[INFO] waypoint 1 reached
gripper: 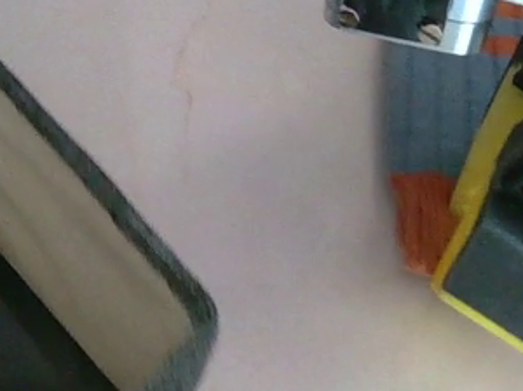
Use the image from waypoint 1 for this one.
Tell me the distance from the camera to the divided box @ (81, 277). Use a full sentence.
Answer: The divided box @ (81, 277) has a depth from the camera of 158 millimetres.
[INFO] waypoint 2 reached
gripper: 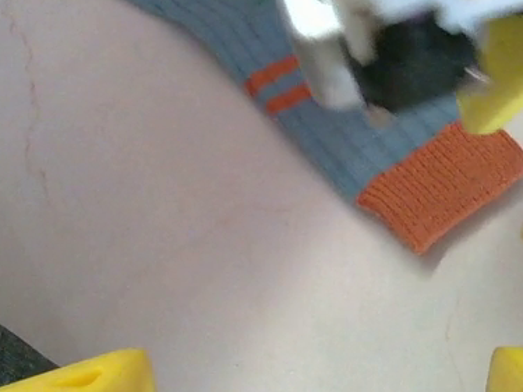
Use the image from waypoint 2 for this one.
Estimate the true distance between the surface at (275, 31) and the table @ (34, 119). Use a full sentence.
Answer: The estimated distance from the table @ (34, 119) to the surface at (275, 31) is 137 millimetres.
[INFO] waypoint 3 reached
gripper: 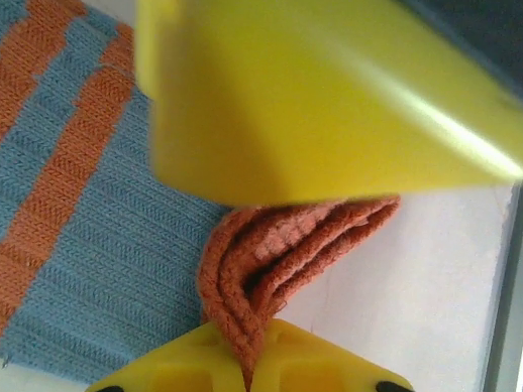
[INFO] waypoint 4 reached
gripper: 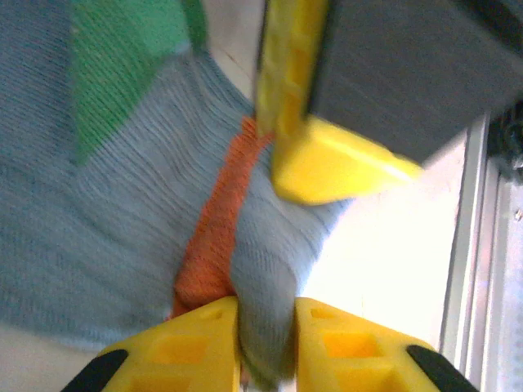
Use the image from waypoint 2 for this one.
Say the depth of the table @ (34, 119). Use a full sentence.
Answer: The depth of the table @ (34, 119) is 300 millimetres.
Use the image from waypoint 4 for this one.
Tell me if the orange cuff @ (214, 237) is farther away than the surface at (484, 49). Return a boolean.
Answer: True
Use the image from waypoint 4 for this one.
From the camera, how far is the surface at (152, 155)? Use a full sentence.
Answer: The camera is separated from the surface at (152, 155) by 94 millimetres.
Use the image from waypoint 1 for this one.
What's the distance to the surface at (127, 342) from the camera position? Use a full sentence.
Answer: Along the camera's viewing axis, the surface at (127, 342) is 163 millimetres out.
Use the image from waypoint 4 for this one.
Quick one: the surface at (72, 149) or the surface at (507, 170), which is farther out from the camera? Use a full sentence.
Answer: Between the surface at (507, 170) and the surface at (72, 149), the greater distance from the camera belongs to the surface at (507, 170).
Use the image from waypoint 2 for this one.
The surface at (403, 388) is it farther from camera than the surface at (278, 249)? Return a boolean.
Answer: False
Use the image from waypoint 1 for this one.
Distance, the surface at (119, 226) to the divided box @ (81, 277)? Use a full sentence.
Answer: From the surface at (119, 226) to the divided box @ (81, 277) it is 41 millimetres.
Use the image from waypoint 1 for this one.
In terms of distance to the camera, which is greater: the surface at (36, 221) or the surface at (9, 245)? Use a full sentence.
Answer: In terms of distance to the camera, between the surface at (36, 221) and the surface at (9, 245) the larger belongs to the surface at (9, 245).
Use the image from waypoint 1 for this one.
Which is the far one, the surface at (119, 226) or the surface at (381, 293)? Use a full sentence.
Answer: Between the surface at (119, 226) and the surface at (381, 293), the greater distance from the camera belongs to the surface at (381, 293).
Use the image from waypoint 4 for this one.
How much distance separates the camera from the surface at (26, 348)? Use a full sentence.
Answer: The surface at (26, 348) is at a depth of 77 millimetres.
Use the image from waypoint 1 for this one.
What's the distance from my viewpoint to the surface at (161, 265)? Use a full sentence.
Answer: In camera coordinates, the surface at (161, 265) has a depth of 118 millimetres.
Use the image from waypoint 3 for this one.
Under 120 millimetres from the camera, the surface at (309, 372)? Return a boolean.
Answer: True
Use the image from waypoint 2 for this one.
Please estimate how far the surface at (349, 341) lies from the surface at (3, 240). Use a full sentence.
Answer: The direct distance between the surface at (349, 341) and the surface at (3, 240) works out to 163 millimetres.
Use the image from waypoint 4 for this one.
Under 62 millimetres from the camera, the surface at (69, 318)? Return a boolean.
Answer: False
